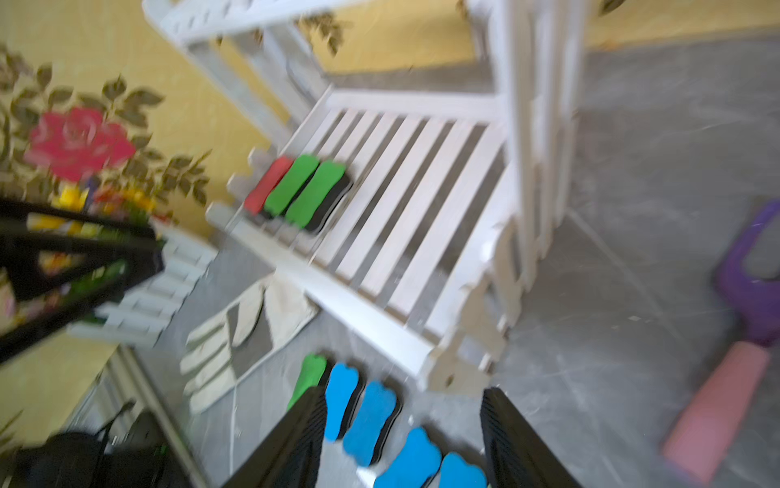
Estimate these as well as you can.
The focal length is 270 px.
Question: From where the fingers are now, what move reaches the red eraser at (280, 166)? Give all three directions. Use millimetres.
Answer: left by 136, up by 24, forward by 251

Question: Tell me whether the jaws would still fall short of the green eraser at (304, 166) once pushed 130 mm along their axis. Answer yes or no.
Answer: yes

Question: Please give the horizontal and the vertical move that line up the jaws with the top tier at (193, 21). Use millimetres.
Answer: left by 151, up by 135

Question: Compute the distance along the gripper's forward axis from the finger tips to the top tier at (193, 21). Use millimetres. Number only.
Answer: 182

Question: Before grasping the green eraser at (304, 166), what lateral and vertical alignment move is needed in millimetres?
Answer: left by 101, up by 28

